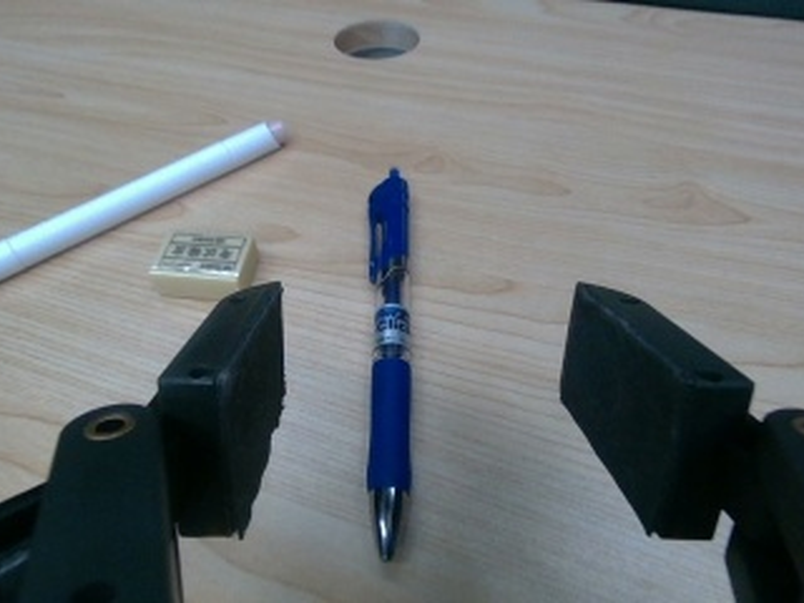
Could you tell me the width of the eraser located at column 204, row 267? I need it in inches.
0.9 inches
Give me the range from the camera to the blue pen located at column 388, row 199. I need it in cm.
20.8 centimetres
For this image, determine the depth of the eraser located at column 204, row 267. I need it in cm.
18.5 centimetres
